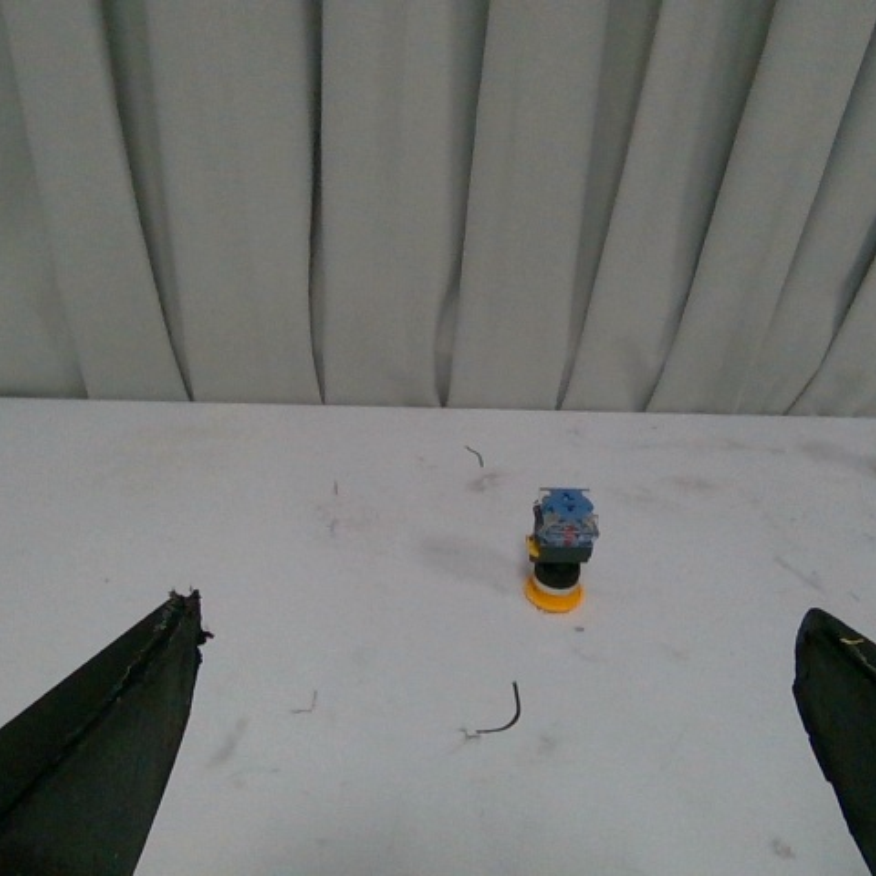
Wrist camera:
(1) Please estimate the fingertips' distance from the yellow button near (561, 550).
Solution: Roughly 355 mm
